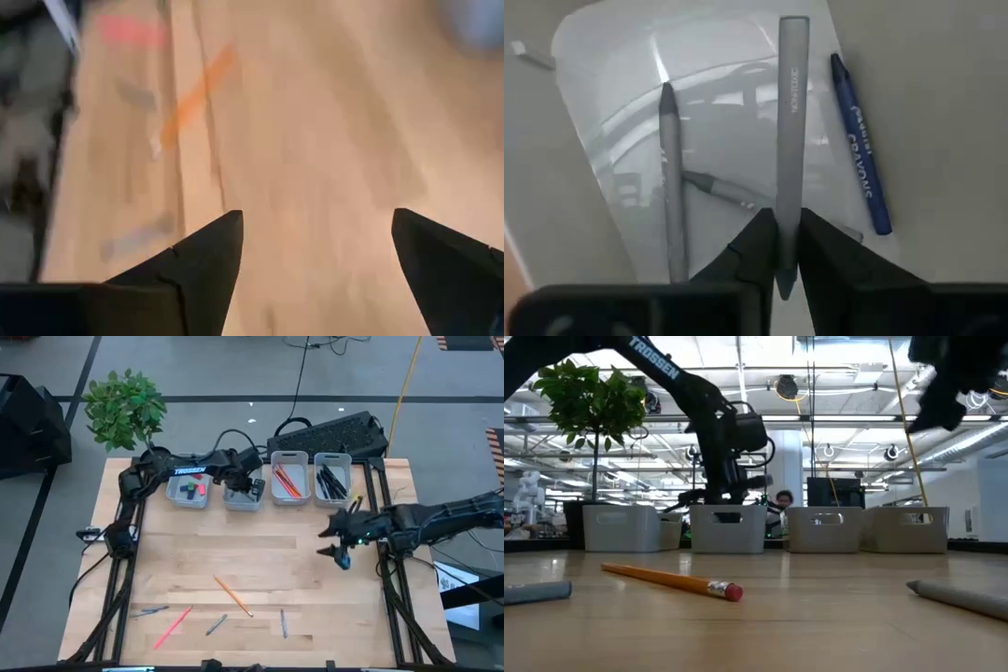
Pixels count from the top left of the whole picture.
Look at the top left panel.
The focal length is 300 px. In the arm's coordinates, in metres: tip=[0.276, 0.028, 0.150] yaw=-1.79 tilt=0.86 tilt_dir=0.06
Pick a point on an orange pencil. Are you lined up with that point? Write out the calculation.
Orange pencil: pixel (195, 93)
Where the gripper would land if lowered straight down: (361, 276)
Gap right in the picture ≈ -0.187 m
Gap up in the picture ≈ 0.229 m
Picture right, in the arm's axes = (cos(yaw), sin(yaw)) = (cos(-1.79), sin(-1.79)) = (-0.217, -0.976)
Picture up, in the arm's axes = (-sin(yaw), cos(yaw)) = (0.976, -0.217)
Move = gap right × picture right + gap up × picture up = -0.187 × (-0.217, -0.976) + 0.229 × (0.976, -0.217) = (0.264, 0.133) m
Goal = tip + move = (0.276, 0.028) + (0.264, 0.133) = (0.540, 0.161) m
Distance to move = √(0.264² + 0.133²) = 0.296 m
Lined up (within 0.02 m)? 0.296 ≥ 0.02, so no
